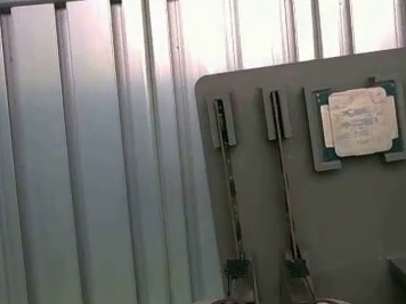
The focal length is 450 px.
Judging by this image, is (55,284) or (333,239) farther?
(55,284)

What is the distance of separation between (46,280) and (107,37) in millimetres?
179

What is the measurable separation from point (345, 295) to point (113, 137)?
0.641ft

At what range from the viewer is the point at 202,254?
1.053 feet

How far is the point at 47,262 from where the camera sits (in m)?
0.333

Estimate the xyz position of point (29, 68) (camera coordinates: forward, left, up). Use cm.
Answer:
(32.7, 12.2, 5.9)

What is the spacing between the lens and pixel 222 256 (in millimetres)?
314

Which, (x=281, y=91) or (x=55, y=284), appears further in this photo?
(x=55, y=284)

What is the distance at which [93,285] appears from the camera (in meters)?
0.330

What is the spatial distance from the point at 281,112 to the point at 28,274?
215 mm

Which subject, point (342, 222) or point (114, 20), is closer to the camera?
point (342, 222)

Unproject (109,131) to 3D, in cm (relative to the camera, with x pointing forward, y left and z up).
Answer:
(32.4, 6.5, 1.5)

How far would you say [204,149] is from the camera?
31.2cm

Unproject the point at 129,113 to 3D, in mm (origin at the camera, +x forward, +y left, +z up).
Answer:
(323, 51, 28)

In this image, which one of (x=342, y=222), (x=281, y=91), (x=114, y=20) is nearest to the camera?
(x=281, y=91)

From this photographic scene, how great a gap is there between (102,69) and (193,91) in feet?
0.218

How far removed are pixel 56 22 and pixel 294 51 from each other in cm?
17.1

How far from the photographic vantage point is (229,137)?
0.934 ft

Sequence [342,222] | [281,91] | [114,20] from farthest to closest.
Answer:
1. [114,20]
2. [342,222]
3. [281,91]

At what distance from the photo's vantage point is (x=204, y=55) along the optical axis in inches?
12.37

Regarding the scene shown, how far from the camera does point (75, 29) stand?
323mm

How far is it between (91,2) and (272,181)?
179 millimetres

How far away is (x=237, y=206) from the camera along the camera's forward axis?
0.310m
